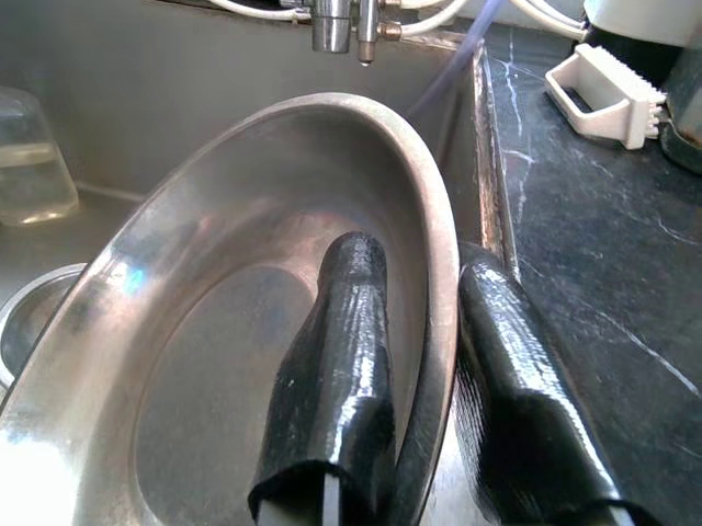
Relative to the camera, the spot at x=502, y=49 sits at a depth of 12.5 in.
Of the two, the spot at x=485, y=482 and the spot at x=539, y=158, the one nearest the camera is the spot at x=485, y=482.
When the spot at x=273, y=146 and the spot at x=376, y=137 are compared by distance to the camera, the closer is the spot at x=376, y=137.
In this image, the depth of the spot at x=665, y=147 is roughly 8.0 in.
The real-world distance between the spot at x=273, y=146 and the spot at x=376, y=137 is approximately 2.6 in.
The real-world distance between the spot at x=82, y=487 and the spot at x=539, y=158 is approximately 8.8 in.
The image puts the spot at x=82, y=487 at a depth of 6.5 in.
